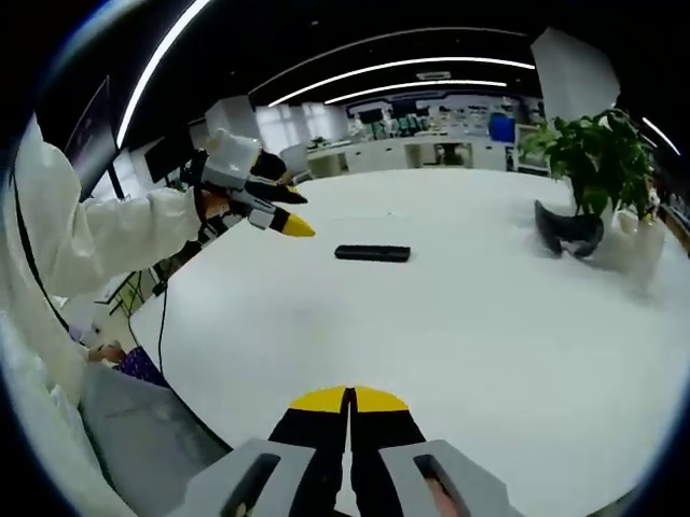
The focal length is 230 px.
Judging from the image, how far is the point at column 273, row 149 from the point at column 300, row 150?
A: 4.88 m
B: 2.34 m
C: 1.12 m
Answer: B
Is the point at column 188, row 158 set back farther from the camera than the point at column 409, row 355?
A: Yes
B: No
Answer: A
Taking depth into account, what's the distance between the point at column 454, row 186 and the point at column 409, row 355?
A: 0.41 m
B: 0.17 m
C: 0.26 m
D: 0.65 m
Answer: D
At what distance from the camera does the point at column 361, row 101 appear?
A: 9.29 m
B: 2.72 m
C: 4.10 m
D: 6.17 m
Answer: C
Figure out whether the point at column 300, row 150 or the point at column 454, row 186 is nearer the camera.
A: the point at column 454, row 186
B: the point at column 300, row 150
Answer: A
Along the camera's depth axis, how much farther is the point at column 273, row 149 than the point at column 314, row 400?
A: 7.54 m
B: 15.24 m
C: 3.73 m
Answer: C
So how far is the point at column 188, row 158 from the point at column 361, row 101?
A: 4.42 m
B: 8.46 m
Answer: A
